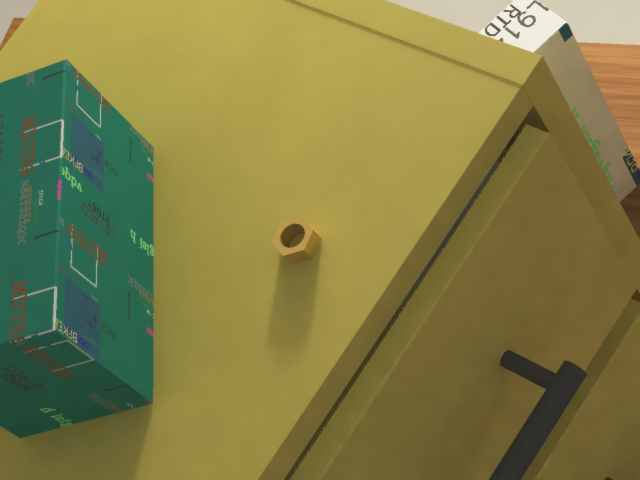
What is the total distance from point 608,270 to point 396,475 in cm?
14.9

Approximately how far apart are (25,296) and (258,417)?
0.325ft

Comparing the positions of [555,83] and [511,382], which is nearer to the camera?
[555,83]

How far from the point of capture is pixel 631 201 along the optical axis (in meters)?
0.93

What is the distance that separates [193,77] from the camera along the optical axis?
0.67 meters

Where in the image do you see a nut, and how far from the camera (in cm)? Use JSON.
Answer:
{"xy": [290, 233], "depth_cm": 59.5}

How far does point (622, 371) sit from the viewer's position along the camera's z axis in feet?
2.38

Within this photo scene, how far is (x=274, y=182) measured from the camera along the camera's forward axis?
2.020 ft

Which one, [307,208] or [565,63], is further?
[565,63]

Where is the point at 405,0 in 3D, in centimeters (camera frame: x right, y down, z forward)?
(12.5, -35.0, 215.9)

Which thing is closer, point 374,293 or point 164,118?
point 374,293

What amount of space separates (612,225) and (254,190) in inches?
6.97

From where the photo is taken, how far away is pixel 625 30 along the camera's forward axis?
1.97 m

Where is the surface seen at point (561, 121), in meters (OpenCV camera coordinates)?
(0.101, -0.050, 0.617)

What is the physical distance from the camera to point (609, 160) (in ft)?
2.96

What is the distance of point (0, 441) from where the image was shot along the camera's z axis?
61.2 cm

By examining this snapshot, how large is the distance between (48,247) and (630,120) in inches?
20.36

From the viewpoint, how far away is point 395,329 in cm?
57.7
